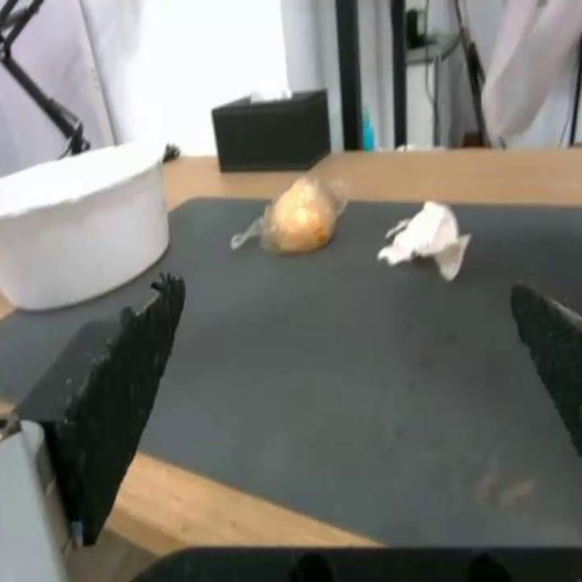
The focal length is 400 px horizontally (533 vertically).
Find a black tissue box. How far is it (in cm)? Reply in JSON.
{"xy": [282, 134], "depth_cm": 73.4}
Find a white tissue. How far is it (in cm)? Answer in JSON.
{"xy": [430, 233], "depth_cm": 41.8}
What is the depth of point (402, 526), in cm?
21.1
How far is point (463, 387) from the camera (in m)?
0.278
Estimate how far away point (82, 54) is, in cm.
96.9
